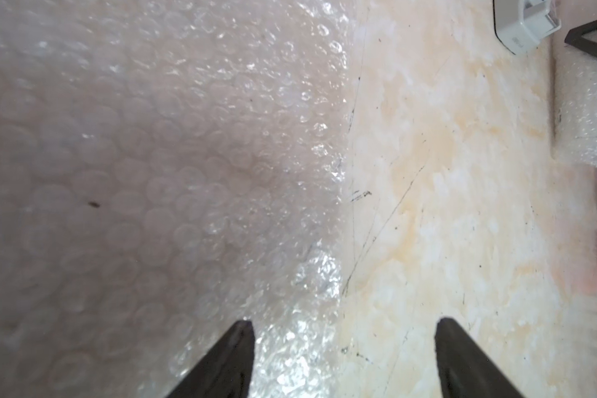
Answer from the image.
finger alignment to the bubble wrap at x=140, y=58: 2.9 inches to the left, 3.0 inches up
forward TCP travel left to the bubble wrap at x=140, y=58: 2.0 inches
